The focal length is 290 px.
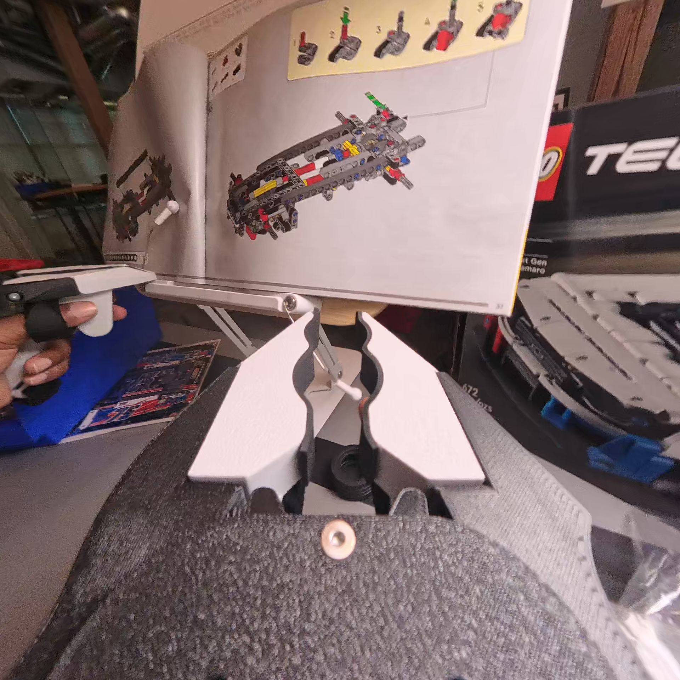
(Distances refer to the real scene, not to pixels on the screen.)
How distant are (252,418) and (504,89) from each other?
21.0cm

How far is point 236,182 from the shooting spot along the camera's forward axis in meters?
0.23

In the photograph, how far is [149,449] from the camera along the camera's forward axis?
0.07 metres

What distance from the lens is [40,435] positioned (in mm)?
323

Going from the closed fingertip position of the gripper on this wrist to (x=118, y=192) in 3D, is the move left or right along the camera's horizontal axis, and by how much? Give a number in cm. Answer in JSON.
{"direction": "left", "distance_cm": 25.7}

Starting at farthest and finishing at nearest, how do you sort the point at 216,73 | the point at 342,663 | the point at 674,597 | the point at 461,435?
the point at 216,73 > the point at 674,597 > the point at 461,435 > the point at 342,663

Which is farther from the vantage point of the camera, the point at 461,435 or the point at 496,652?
the point at 461,435

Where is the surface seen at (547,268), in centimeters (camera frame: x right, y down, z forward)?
(14.3, -4.9, 19.7)

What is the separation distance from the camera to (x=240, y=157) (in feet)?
0.74

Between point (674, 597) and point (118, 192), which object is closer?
point (674, 597)

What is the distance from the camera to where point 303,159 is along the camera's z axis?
202mm

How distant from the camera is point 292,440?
0.07 metres

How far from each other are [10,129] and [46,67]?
1595mm

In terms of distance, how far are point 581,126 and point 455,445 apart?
203 mm

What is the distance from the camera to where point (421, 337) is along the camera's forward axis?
1.37 m

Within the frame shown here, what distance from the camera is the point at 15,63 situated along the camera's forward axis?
3.58 meters

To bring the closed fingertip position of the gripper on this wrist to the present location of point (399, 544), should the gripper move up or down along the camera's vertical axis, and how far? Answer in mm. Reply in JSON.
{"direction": "down", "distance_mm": 50}

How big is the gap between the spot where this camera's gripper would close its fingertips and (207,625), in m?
0.13

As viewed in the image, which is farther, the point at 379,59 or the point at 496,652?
the point at 379,59

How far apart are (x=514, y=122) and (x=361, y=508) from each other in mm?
286

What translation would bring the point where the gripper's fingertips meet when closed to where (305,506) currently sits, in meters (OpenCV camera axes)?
(-0.030, 0.159, 0.095)

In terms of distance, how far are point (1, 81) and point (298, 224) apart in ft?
21.02

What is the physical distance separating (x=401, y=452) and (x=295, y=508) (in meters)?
0.22

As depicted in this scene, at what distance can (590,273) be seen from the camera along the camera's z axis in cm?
18.0

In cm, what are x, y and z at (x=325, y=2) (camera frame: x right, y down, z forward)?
(-1.0, -21.9, 18.5)

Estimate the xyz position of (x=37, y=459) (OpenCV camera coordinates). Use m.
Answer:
(-0.349, 0.138, 0.328)

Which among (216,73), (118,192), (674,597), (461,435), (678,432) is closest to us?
(461,435)
